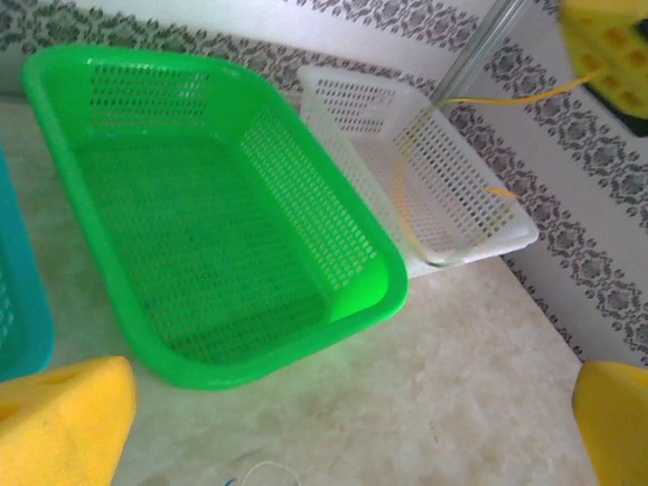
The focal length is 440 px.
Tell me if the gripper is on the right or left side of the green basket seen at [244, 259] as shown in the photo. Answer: Right
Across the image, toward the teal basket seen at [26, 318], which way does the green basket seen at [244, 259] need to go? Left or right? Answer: Left
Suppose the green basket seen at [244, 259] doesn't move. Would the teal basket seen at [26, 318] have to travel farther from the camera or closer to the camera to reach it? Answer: Farther
